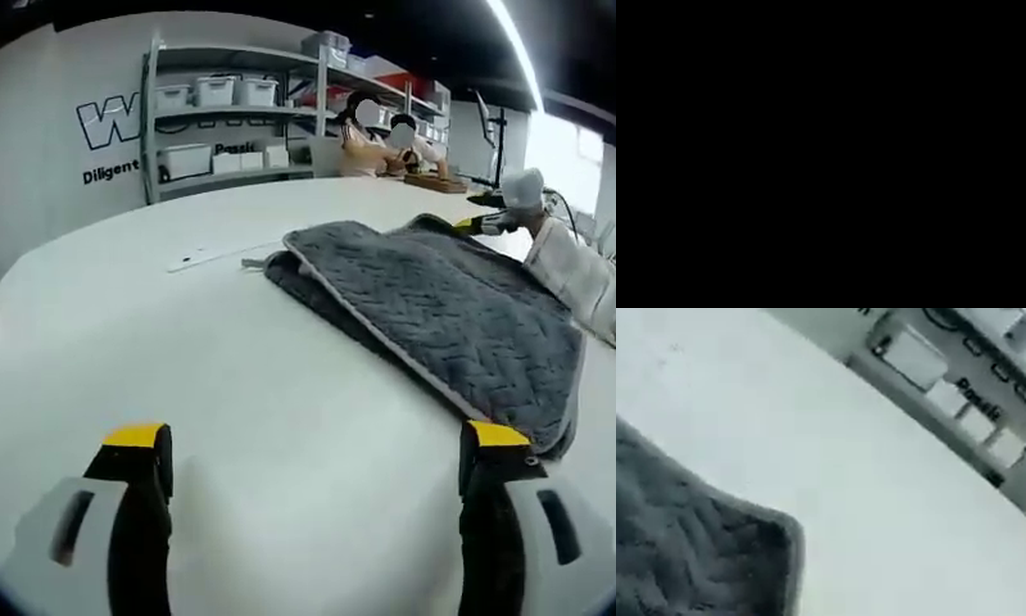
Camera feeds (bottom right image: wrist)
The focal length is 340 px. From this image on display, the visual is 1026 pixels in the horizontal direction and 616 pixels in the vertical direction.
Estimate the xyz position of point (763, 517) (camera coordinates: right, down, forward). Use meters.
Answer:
(-0.033, 0.031, 0.188)

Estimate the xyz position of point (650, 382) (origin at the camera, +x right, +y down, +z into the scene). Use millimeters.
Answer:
(-148, -69, 259)

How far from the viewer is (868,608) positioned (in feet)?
0.674

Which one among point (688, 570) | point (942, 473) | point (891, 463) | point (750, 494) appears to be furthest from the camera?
point (942, 473)

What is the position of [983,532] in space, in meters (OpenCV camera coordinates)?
(0.254, 0.110, 0.479)

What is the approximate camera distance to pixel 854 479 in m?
0.351

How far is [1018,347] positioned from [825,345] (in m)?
1.385

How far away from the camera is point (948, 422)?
6.451 ft

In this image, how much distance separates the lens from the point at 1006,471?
6.409 feet

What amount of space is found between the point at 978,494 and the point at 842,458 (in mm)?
439

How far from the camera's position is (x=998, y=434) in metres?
2.081

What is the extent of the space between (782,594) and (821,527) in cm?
10.1

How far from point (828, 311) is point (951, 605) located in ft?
8.053

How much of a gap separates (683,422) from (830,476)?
5.77 inches

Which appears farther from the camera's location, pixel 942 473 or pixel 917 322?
pixel 917 322

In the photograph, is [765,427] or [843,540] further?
[765,427]

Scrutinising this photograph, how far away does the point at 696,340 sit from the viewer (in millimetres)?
390

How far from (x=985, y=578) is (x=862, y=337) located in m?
2.284

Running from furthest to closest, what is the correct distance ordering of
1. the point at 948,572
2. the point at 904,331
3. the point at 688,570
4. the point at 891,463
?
1. the point at 904,331
2. the point at 891,463
3. the point at 948,572
4. the point at 688,570

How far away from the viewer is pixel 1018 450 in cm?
207.2

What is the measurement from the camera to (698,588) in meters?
0.141

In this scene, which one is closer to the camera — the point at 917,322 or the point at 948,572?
the point at 948,572

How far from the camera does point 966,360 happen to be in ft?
7.461
